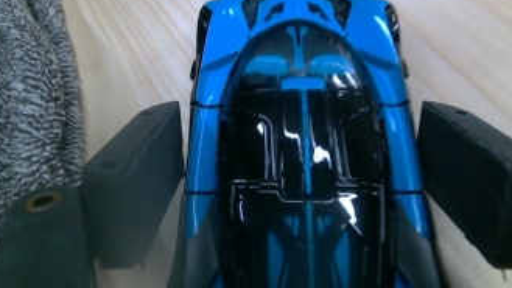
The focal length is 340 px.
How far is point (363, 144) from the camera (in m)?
0.075
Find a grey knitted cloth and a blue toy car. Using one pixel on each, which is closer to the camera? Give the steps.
Grey knitted cloth: pixel (10, 105), depth ≈ 10.3 cm
Blue toy car: pixel (305, 215), depth ≈ 6.7 cm
Depths: 6.7 < 10.3
Closer to the camera: blue toy car
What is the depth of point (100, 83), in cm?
13.2
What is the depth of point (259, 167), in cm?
7.2
